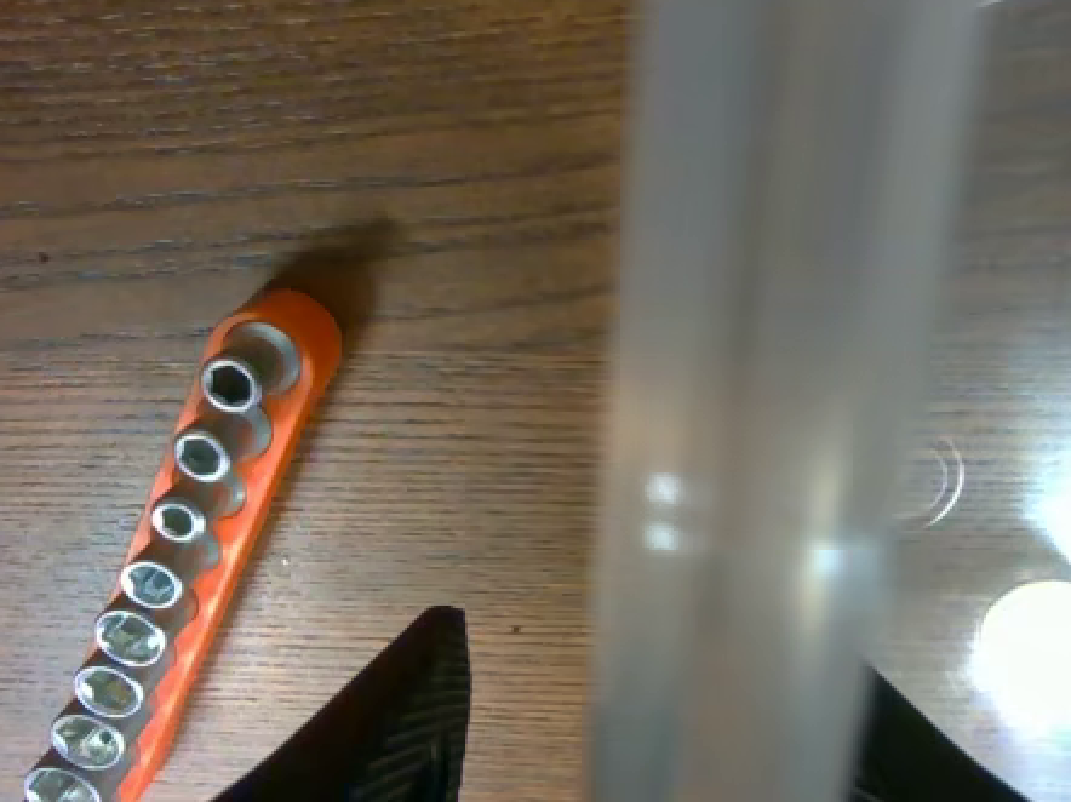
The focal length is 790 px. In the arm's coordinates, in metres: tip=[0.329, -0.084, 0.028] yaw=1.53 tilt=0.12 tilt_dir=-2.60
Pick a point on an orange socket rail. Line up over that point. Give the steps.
Orange socket rail: pixel (153, 633)
Where the gripper would land: (633, 490)
Offset right in the picture ≈ -0.077 m
Offset up in the picture ≈ -0.020 m
Picture right, in the arm's axes = (cos(yaw), sin(yaw)) = (cos(1.53), sin(1.53)) = (0.041, 0.999)
Picture up, in the arm's axes = (-sin(yaw), cos(yaw)) = (-0.999, 0.041)
Move = offset right · picture right + offset up · picture up = -0.077 · (0.041, 0.999) + (-0.020) · (-0.999, 0.041) = (0.017, -0.078) m
Target = tip + move = (0.329, -0.084) + (0.017, -0.078) = (0.346, -0.162) m
Length of the move = √(0.017² + (-0.078)²) = 0.080 m
Already lined up (within 0.02 m)? 0.080 ≥ 0.02, so no
